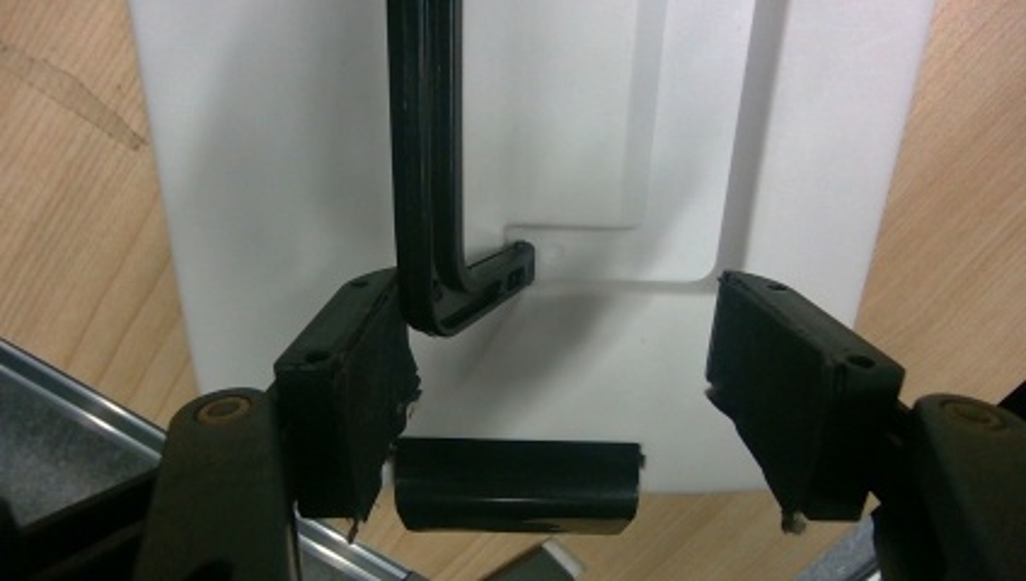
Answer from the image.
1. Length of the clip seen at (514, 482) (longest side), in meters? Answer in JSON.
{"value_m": 0.067}
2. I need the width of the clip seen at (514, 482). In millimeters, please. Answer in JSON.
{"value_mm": 26}
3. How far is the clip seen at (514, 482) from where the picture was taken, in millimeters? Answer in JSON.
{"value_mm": 145}
